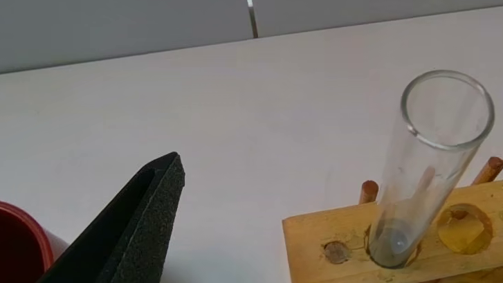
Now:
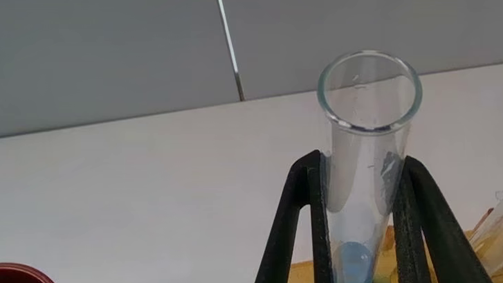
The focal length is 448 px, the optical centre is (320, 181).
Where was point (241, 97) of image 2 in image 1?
[255, 34]
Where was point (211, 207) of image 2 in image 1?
[221, 151]
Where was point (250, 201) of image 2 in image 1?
[265, 145]
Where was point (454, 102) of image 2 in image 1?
[494, 42]
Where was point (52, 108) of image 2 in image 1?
[43, 39]
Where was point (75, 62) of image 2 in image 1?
out of view
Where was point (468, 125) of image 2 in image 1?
out of view
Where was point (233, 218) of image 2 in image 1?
[246, 163]
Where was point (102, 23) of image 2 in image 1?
out of view
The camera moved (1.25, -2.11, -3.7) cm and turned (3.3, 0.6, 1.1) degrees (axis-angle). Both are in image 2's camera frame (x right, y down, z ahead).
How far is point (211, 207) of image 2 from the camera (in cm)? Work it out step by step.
Match in image 1: (221, 151)
Lens distortion: small
Corrected for the turn = (221, 151) rotated by (-3.3, -0.6, -1.1) degrees = (216, 179)
Parallax in y = 179 - 207 = -28 px
Pixels from centre = 179 - 181 = -2 px
Depth = (focal length * move down - pixels from centre * move ahead) / parallax = (448 * (-2.11) - (-2) * (-3.7)) / (-28) = (-945.28 - 7.4) / (-28) = -952.68 / (-28) = 34.0 cm
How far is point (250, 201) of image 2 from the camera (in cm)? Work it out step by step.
Match in image 1: (265, 145)
Lens distortion: small
Corrected for the turn = (265, 145) rotated by (-3.3, -0.6, -1.1) degrees = (260, 172)
Parallax in y = 172 - 201 = -29 px
Pixels from centre = 172 - 181 = -9 px
Depth = (focal length * move down - pixels from centre * move ahead) / parallax = (448 * (-2.11) - (-9) * (-3.7)) / (-29) = (-945.28 - 33.3) / (-29) = -978.58 / (-29) = 33.7 cm
